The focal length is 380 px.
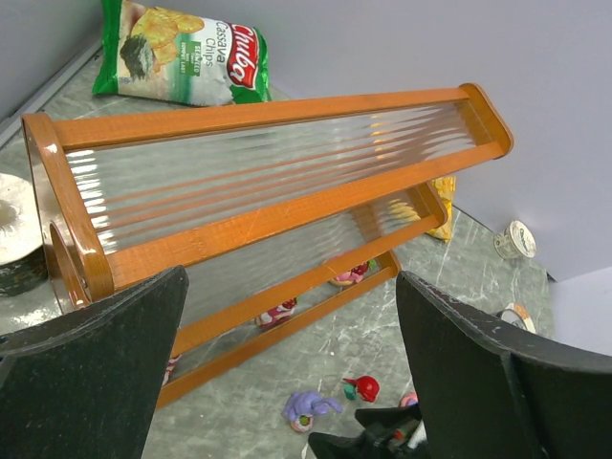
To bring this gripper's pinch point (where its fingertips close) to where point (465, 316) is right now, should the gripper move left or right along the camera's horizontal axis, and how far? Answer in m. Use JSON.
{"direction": "right", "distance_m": 0.047}

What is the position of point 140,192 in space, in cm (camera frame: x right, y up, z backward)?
(-10.0, 2.4, -22.7)

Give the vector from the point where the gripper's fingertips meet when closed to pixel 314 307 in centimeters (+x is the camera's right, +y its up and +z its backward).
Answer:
(2.0, -9.5, -41.2)

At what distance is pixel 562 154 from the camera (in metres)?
0.715

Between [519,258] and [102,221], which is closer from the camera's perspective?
[102,221]

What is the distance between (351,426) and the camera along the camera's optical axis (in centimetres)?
54.0

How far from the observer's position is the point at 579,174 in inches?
29.09

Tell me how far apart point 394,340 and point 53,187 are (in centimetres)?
57.4

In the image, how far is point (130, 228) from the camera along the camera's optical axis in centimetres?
21.7

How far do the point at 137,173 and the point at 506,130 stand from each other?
0.435 meters

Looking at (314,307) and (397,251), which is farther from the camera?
(397,251)

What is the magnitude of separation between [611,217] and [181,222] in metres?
0.923

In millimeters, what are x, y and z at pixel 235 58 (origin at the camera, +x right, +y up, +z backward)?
(-108, 271, -584)

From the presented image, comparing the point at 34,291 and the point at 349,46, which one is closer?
the point at 34,291

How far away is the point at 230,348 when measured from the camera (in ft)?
1.628

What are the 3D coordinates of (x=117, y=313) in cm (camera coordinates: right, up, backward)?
(-4.9, -2.1, -9.6)

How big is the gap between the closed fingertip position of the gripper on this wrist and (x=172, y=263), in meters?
0.090

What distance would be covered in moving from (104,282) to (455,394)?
163 mm

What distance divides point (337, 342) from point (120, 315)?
0.520 meters

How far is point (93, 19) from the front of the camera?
1.940 ft

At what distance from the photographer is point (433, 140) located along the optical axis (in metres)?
0.414

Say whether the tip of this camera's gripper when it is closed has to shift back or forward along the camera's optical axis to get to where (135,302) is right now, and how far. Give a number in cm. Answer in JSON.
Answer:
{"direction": "back", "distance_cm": 4.3}

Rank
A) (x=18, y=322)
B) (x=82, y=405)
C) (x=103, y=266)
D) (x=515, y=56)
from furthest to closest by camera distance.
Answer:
(x=515, y=56)
(x=18, y=322)
(x=103, y=266)
(x=82, y=405)

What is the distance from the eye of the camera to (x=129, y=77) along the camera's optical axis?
0.539m

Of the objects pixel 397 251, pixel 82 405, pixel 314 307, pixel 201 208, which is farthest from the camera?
pixel 397 251

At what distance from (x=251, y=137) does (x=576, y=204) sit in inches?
31.84

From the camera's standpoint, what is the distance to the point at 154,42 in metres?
0.545
